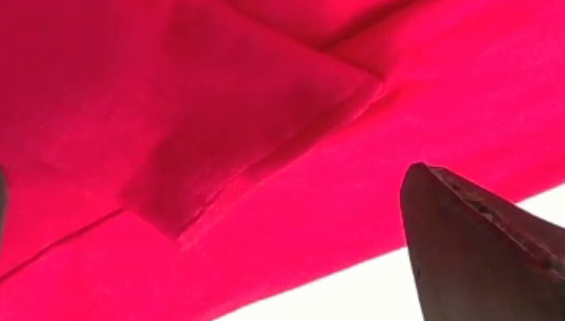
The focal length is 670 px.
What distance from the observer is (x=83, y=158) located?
155mm

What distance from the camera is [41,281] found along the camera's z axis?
173 millimetres

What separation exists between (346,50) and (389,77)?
0.060 ft

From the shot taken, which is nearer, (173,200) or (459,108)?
(173,200)

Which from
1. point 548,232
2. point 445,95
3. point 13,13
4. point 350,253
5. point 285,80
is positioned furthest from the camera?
point 350,253

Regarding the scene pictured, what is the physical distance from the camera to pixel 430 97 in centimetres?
20.8

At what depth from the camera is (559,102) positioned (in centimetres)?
25.0

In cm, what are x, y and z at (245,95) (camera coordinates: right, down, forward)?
(-1.0, -1.6, 16.9)

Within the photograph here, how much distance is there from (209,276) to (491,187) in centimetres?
11.8

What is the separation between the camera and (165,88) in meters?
0.16

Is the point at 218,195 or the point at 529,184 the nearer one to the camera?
the point at 218,195

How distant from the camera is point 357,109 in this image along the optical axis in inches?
7.23

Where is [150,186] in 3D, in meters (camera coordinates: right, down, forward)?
(-0.034, 0.006, 0.170)

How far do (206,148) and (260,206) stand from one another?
0.121ft

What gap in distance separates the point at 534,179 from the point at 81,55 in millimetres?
198

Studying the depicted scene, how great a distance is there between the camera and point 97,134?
0.503 ft

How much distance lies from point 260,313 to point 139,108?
11.3cm

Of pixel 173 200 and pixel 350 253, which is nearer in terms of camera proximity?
pixel 173 200

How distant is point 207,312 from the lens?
218mm

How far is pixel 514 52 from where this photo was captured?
0.711 feet

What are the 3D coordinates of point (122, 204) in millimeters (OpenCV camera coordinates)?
(-41, 11, 171)

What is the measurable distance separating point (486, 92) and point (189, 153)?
0.11 meters

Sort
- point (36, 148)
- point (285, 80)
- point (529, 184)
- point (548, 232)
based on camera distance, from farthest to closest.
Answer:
1. point (529, 184)
2. point (285, 80)
3. point (36, 148)
4. point (548, 232)
